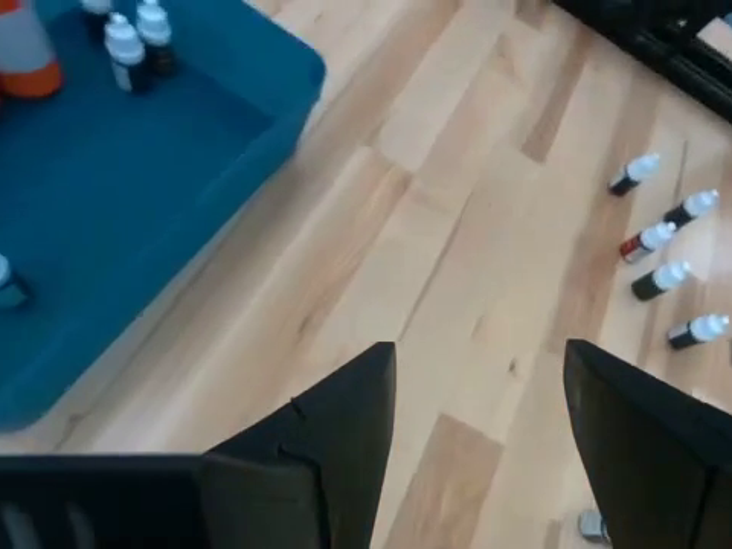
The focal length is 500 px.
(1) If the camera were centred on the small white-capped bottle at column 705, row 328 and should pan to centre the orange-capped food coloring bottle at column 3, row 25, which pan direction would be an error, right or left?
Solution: Right.
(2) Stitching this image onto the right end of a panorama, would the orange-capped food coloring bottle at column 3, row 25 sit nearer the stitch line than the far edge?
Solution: Yes.
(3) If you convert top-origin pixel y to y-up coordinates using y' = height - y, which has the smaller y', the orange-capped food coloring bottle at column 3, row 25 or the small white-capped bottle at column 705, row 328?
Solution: The small white-capped bottle.
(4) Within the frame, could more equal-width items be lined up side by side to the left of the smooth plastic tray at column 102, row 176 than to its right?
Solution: No.
